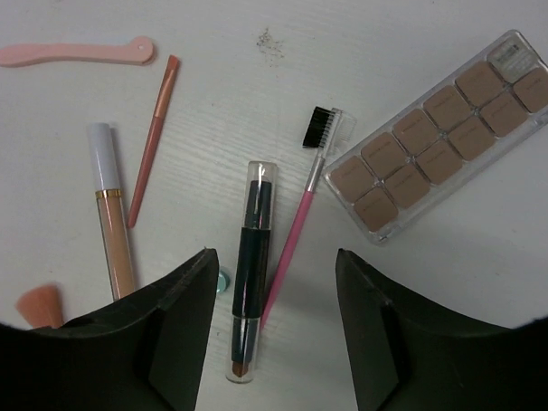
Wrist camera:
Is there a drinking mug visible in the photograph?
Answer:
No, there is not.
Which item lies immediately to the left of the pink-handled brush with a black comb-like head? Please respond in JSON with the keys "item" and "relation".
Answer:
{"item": "dark green and clear cosmetic stick", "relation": "next to"}
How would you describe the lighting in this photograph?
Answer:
Dim and subdued.
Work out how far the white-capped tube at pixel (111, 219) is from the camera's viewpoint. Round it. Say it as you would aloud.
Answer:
Twenty centimetres
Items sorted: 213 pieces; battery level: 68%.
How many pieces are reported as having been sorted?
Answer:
A total of 213 pieces have been sorted.
